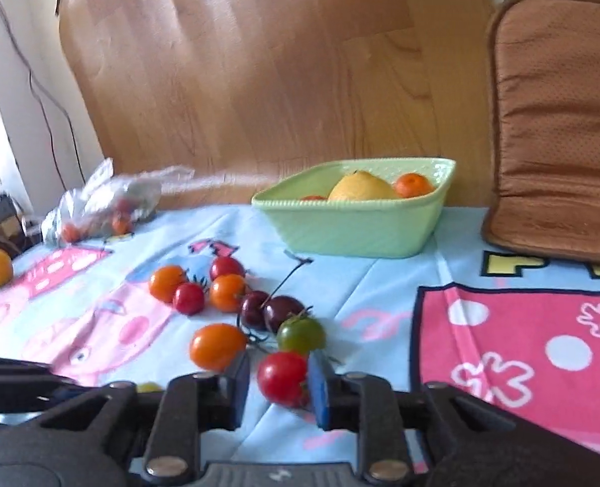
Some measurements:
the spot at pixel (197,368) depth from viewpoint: 0.219 metres
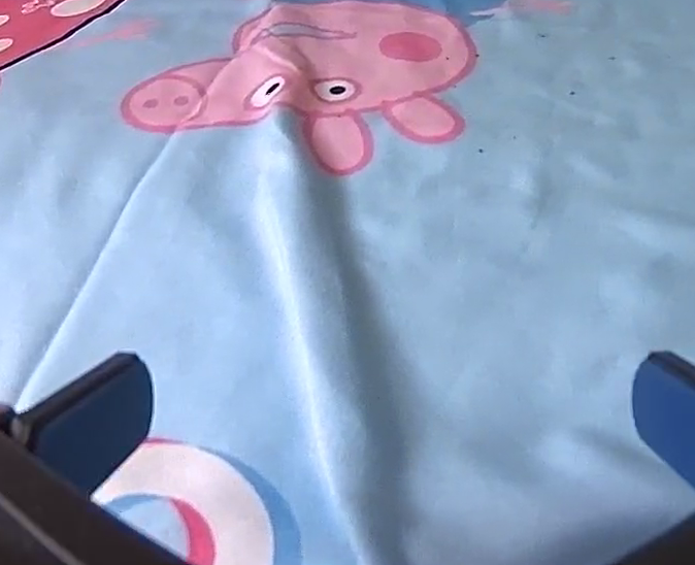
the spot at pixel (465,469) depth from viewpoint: 0.175 metres
